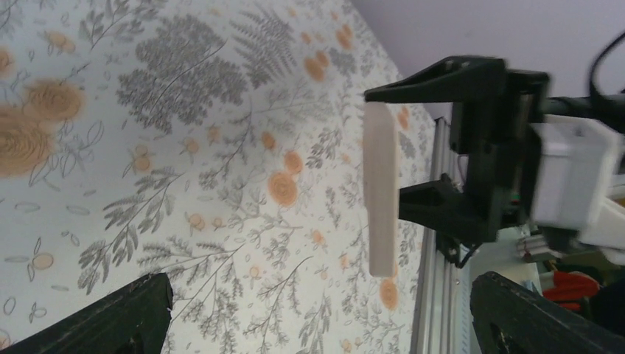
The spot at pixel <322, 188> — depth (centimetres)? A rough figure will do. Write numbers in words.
Thirty-nine centimetres.

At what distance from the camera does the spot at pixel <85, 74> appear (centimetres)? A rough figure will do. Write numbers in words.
Twenty-four centimetres.

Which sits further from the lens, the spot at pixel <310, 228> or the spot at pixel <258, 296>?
The spot at pixel <310, 228>.

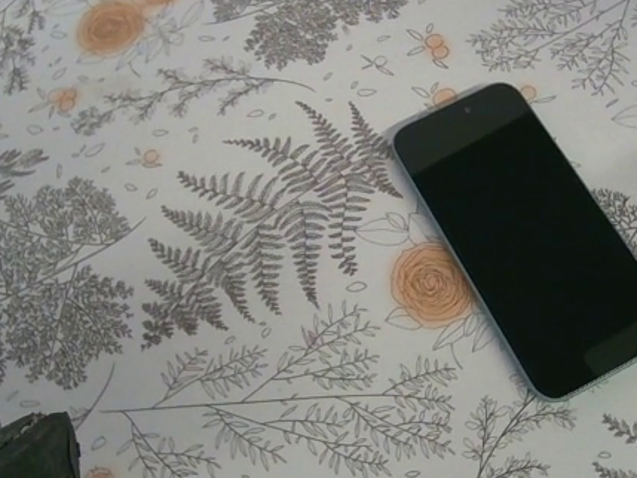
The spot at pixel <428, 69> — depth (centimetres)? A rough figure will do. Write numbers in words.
Thirty-four centimetres.

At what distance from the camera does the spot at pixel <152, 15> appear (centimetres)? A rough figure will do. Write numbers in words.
Thirty-seven centimetres.

